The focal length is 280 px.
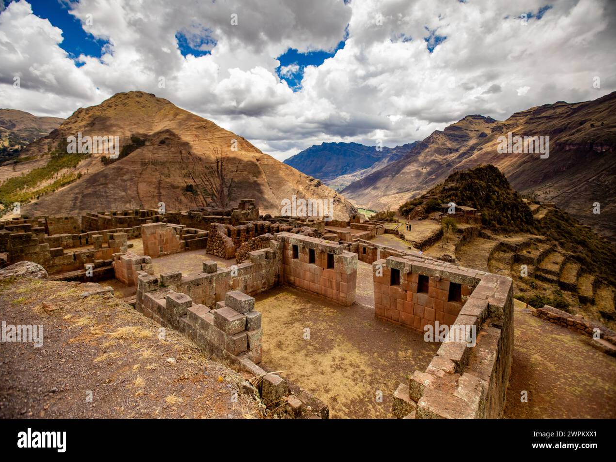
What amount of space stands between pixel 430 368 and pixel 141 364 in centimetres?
511

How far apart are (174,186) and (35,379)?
64.3m

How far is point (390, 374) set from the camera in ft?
22.5

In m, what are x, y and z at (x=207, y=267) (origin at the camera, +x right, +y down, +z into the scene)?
(-3.65, 1.34, 10.13)

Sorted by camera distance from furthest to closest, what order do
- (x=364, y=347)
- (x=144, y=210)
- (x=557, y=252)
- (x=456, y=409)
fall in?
(x=557, y=252) → (x=144, y=210) → (x=364, y=347) → (x=456, y=409)

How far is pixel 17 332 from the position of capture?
6072mm

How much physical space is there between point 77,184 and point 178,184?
58.9 feet

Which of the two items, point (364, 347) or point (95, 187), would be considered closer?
point (364, 347)

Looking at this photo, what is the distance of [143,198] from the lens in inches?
2210

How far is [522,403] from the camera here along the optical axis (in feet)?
24.0

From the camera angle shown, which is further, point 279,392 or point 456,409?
point 279,392

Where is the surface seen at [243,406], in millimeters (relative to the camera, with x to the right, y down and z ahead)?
(-996, 2708, 4292)

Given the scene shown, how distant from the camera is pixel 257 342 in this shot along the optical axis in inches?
258

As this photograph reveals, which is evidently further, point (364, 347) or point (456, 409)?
point (364, 347)

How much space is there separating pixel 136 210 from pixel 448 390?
3476 centimetres

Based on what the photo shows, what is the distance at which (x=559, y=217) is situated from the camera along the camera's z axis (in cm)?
5745

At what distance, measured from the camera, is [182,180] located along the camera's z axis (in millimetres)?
65474

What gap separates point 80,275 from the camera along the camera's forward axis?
43.7 ft

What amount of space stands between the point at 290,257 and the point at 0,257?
14.2m

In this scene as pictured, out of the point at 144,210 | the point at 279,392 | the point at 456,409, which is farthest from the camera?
the point at 144,210

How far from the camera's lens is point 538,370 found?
8661 mm

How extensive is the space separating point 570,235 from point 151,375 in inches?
2681
